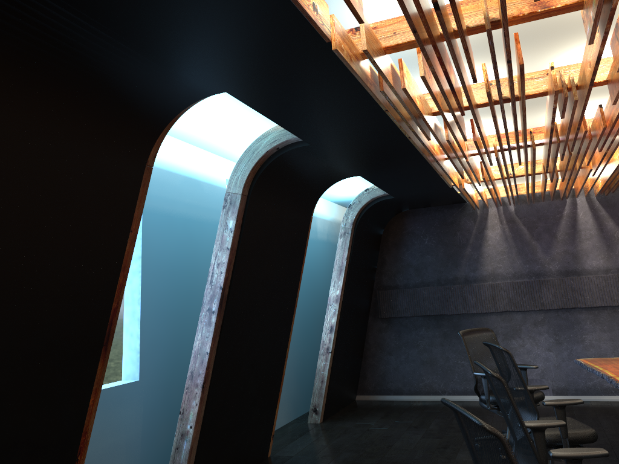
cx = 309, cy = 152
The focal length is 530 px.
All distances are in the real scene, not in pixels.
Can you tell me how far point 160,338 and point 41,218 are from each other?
2819 millimetres

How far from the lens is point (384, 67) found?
3123 mm

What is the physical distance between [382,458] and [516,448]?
2.77 meters

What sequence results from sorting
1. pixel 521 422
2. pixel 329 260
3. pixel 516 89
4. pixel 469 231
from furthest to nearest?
pixel 329 260 > pixel 469 231 > pixel 516 89 > pixel 521 422

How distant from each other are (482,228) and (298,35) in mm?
6825

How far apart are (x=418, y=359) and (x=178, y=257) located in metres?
4.83

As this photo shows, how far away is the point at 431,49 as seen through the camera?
3.10 metres

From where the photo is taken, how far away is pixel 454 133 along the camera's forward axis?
4.37 meters

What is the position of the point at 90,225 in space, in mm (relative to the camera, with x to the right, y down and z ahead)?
(-1337, 443, 3236)

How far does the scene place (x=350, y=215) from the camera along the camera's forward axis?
25.9 feet

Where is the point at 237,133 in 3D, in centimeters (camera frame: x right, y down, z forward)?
(-82, -22, 607)

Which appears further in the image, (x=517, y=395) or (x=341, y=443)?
(x=341, y=443)

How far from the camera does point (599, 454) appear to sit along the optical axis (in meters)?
2.76

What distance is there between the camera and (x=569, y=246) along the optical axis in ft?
26.8

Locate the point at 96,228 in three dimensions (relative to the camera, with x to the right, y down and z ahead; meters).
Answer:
(-1.32, 0.47, 3.28)

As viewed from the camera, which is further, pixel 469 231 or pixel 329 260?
pixel 329 260

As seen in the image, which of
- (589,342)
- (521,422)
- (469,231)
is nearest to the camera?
(521,422)

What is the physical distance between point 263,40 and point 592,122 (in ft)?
13.3

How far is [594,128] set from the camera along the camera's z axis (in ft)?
16.2

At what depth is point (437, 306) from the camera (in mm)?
8690

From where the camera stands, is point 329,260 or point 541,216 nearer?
point 541,216

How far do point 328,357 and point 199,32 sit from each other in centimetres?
603

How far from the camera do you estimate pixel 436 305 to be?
8.70 metres
